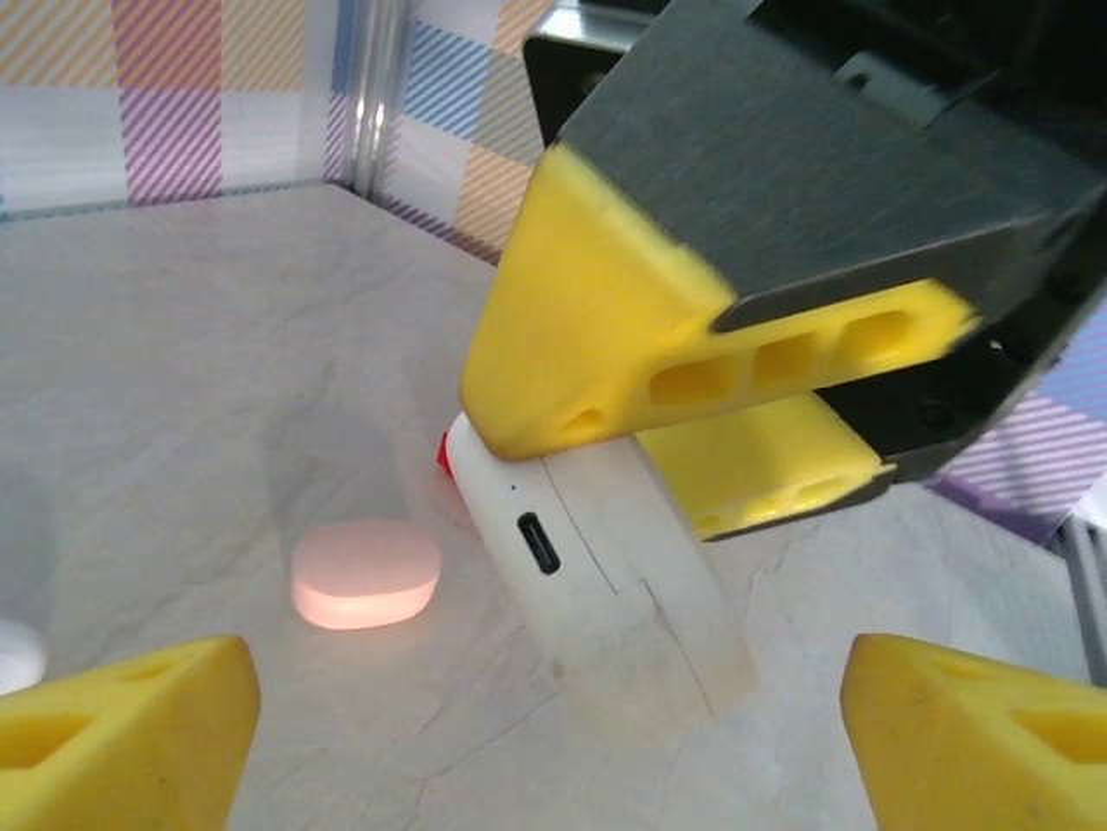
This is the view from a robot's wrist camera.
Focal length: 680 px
(1) Please work out how wide the pink pebble-shaped case is. Answer in a sentence.
Solution: The pink pebble-shaped case measures 5.7 centimetres across.
